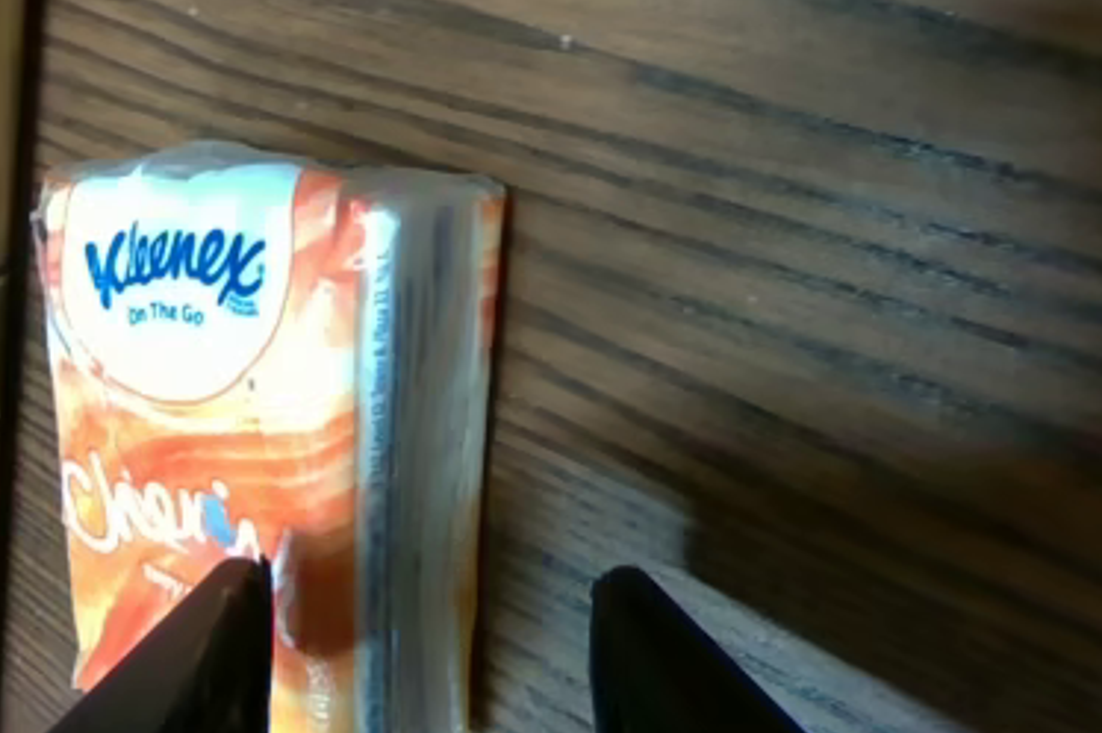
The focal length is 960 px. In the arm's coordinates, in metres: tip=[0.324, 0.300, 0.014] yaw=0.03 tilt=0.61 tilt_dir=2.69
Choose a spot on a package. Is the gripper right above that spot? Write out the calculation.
Package: pixel (266, 281)
Where the gripper would land: (540, 528)
Gap right in the picture ≈ -0.018 m
Gap up in the picture ≈ 0.032 m
Picture right, in the arm's axes = (cos(yaw), sin(yaw)) = (cos(0.03), sin(0.03)) = (1.000, 0.030)
Picture up, in the arm's axes = (-sin(yaw), cos(yaw)) = (-0.030, 1.000)
Move = gap right * picture right + gap up * picture up = -0.018 * (1.000, 0.030) + 0.032 * (-0.030, 1.000) = (-0.019, 0.031) m
Goal = tip + move = (0.324, 0.300) + (-0.019, 0.031) = (0.305, 0.331) m
Distance to move = sqrt((-0.019)^2 + 0.031^2) = 0.036 m
Lined up (within 0.02 m)? 0.036 >= 0.02, so no
